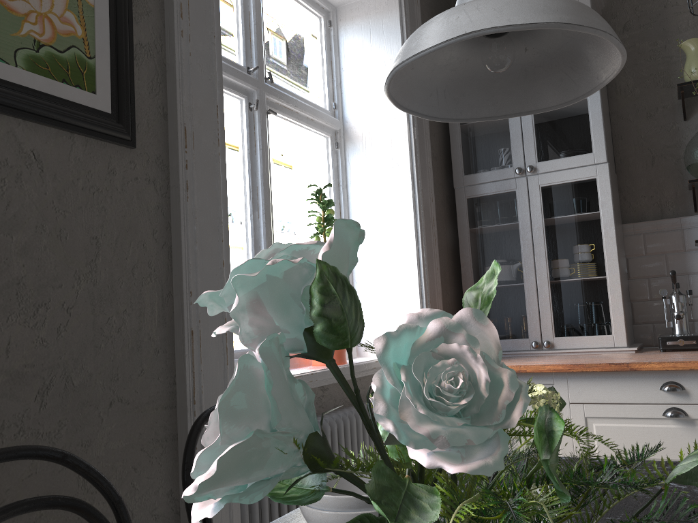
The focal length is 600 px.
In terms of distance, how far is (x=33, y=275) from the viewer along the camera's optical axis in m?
1.22

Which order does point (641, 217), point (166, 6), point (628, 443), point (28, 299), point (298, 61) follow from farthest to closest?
point (298, 61) → point (641, 217) → point (628, 443) → point (166, 6) → point (28, 299)

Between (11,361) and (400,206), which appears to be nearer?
(11,361)

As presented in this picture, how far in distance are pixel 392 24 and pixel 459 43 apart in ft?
7.16

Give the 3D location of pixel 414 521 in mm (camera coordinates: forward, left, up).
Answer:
(232, -15, -100)

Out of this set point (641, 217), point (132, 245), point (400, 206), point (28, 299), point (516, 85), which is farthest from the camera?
point (641, 217)

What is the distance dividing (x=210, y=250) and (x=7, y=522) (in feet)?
2.51

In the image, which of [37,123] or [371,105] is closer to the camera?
[37,123]

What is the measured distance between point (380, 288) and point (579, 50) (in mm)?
2077

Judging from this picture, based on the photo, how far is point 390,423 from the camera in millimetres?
231

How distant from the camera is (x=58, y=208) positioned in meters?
1.28

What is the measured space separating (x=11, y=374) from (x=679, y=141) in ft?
10.4

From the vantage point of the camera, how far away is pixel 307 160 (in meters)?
9.44

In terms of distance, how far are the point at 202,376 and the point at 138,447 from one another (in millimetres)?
231

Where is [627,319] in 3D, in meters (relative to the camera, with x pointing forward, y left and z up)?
(2.97, -1.24, -0.29)

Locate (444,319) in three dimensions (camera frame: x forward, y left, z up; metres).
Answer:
(0.25, -0.03, -0.02)

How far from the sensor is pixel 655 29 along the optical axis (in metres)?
3.27

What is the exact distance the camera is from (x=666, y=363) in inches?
92.2

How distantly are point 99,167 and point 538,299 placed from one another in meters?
2.29

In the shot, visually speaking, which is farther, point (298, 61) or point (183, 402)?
point (298, 61)

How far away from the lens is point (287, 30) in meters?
9.32

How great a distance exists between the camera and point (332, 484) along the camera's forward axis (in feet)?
3.04

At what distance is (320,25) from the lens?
10.5 ft
